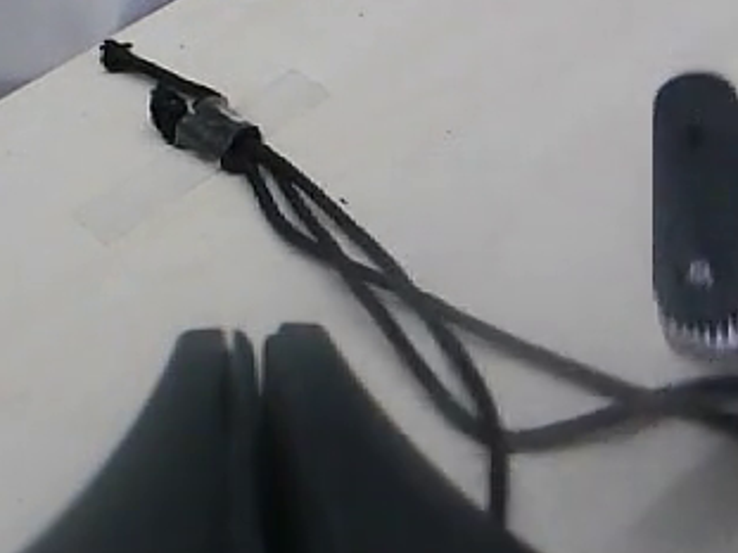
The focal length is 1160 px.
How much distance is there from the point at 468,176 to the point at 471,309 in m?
0.078

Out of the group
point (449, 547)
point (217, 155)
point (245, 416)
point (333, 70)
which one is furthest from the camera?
point (333, 70)

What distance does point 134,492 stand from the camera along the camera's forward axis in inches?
3.31

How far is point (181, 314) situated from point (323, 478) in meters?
0.425

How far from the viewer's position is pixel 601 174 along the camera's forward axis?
53.7cm

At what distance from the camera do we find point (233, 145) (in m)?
0.556

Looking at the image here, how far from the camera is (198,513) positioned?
8.1 centimetres

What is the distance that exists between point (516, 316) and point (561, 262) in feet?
0.114

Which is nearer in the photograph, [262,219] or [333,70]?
[262,219]

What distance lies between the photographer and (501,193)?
0.534 meters

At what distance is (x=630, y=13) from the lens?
611 mm

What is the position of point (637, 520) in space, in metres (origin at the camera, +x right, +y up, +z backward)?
(0.091, -0.083, -0.427)

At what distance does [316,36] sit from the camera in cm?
62.3

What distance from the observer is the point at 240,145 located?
556mm

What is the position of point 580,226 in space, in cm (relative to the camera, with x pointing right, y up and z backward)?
(9.1, 2.2, -51.8)

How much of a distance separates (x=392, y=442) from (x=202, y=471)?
0.015m

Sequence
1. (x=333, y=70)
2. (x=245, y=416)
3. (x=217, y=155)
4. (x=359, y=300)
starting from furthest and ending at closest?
(x=333, y=70)
(x=217, y=155)
(x=359, y=300)
(x=245, y=416)

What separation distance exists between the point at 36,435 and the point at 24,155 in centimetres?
17.3

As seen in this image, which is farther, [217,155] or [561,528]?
[217,155]

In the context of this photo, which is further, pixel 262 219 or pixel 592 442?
pixel 262 219

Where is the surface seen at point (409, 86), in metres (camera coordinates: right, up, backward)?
(0.021, 0.096, -0.588)

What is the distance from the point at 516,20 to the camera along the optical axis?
61.6 cm

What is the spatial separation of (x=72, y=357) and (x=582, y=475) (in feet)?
0.693
